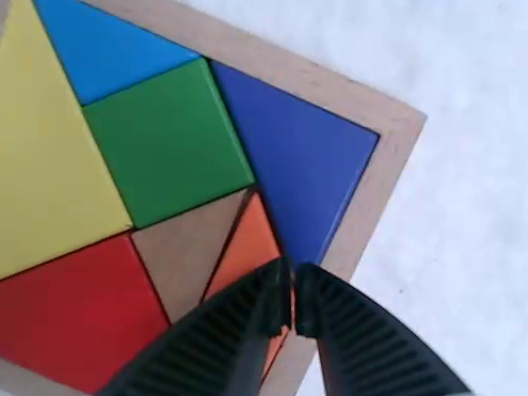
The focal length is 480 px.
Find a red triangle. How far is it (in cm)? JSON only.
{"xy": [60, 316], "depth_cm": 13.3}
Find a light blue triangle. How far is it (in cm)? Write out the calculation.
Pixel: (96, 44)
Endpoints: (79, 97), (115, 16)
Size in the image = √((115 − 79)² + (97 − 16)²) = 89 px
Physical size ≈ 2.2 cm
Distance = focal length × physical size ÷ size in the image = 480 × 2.2 ÷ 89 = 11.9 cm
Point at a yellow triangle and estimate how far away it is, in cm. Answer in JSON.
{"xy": [24, 172], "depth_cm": 12.6}
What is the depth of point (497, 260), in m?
0.14
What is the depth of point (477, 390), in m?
0.14
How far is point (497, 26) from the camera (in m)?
0.13
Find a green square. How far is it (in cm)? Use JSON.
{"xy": [168, 139], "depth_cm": 12.5}
